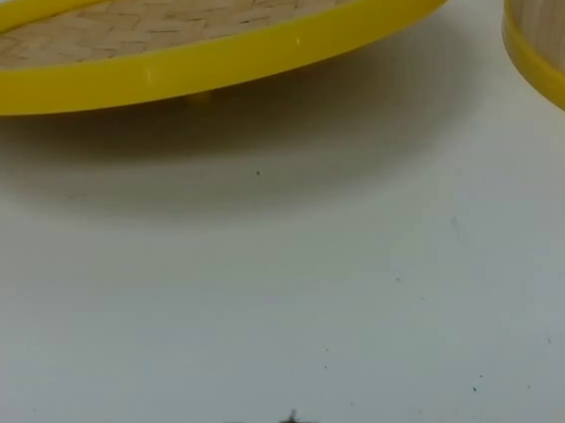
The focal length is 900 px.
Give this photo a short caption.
Yellow-rimmed woven items on a white surface
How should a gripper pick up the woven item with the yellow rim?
Grip it gently by its yellow rim, so the woven part isn't crushed or torn.
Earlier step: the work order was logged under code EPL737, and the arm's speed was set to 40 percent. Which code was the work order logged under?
The work order was logged under code EPL737.
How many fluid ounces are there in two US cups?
There are 16 US fluid ounces in two US cups.
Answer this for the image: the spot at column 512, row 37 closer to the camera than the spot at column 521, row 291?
no
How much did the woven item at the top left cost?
The photo can't tell us its price.
